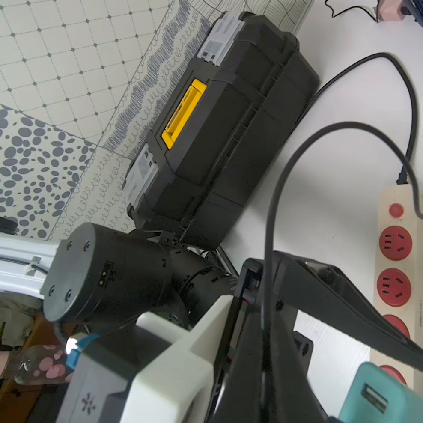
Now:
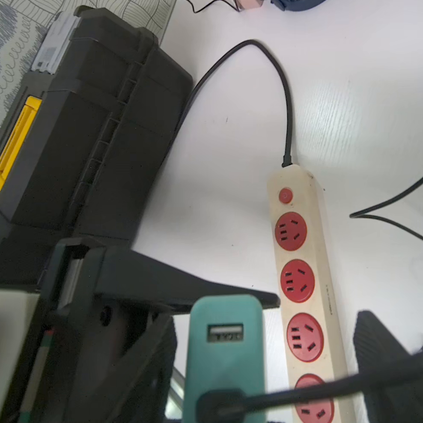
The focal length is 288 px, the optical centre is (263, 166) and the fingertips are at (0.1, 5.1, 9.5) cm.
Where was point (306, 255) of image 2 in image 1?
[406, 268]
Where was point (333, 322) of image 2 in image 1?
[421, 333]
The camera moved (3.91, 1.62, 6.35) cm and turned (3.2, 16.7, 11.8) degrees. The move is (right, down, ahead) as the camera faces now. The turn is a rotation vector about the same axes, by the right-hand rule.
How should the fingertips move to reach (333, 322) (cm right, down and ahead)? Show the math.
In image 1: (421, 333)
Lens distortion: small, but non-square pixels can throw off triangulation
Depth by eye ≈ 26.7 cm
Right of the camera ≈ 6.6 cm
Down from the camera ≈ 13.5 cm
Offset = (right, down, depth) - fingertips = (6.6, 13.5, 26.7) - (0.1, 5.1, 9.5) = (6.5, 8.4, 17.2) cm
Between the fingers? no
